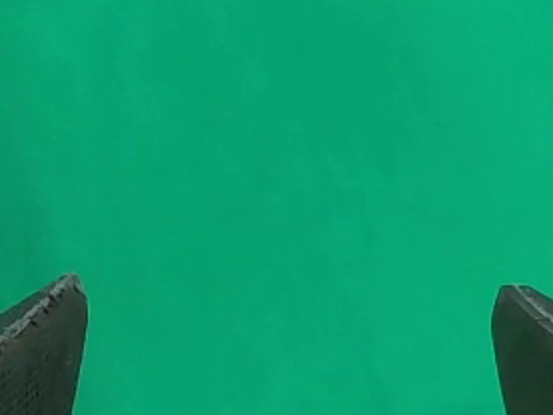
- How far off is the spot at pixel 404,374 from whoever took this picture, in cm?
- 39.5 centimetres
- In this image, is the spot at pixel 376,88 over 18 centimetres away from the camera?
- yes
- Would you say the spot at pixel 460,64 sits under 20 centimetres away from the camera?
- no
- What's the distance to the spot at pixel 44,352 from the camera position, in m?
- 0.125 metres
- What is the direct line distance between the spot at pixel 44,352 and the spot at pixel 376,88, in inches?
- 12.7 inches
